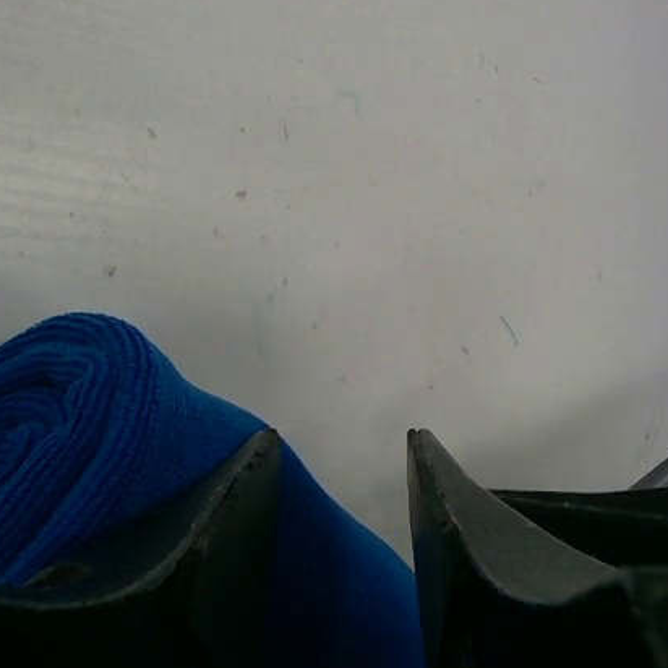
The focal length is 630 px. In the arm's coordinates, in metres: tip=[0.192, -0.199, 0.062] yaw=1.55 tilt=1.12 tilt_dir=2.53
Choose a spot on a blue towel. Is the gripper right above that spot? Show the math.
Blue towel: pixel (73, 427)
Spot straight below the gripper: (201, 417)
Error right in the image ≈ -0.054 m
Error up in the image ≈ 0.006 m
Image right, in the arm's axes = (cos(yaw), sin(yaw)) = (cos(1.55), sin(1.55)) = (0.021, 1.000)
Image up, in the arm's axes = (-sin(yaw), cos(yaw)) = (-1.000, 0.021)
Move = error right × image right + error up × image up = -0.054 × (0.021, 1.000) + 0.006 × (-1.000, 0.021) = (-0.007, -0.054) m
Goal = tip + move = (0.192, -0.199) + (-0.007, -0.054) = (0.185, -0.253) m
Length of the move = √((-0.007)² + (-0.054)²) = 0.054 m
Lined up (within 0.02 m)? 0.054 ≥ 0.02, so no
